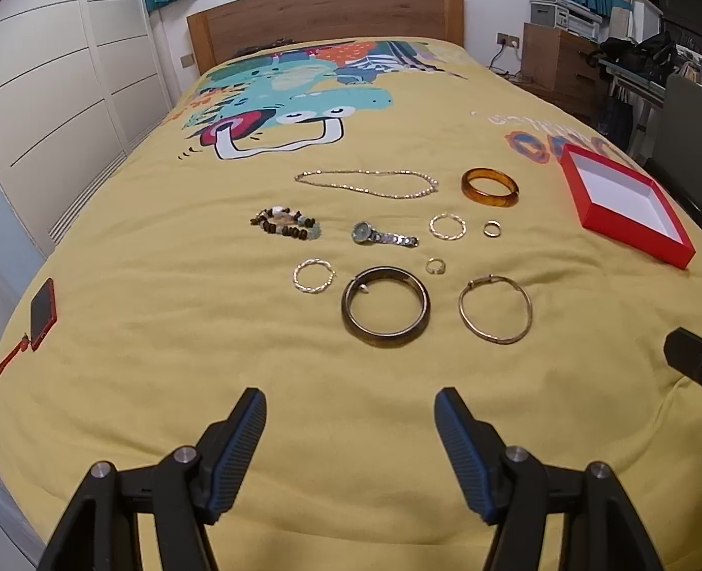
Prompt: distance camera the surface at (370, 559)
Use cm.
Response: 13.1 centimetres

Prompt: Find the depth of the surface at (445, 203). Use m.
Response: 0.343 metres

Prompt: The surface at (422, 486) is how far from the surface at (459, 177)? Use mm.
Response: 358 millimetres

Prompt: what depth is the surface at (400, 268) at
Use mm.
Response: 289 millimetres

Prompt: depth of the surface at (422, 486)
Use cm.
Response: 16.3 centimetres

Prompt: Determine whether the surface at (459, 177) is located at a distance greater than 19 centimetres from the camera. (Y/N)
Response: Y

